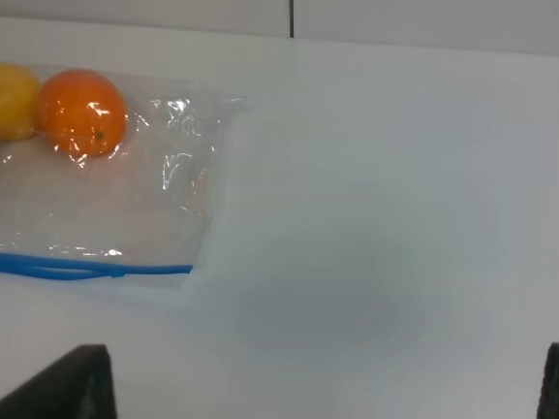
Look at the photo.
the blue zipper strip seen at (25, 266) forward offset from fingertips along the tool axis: 33 cm
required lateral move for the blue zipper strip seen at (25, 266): left
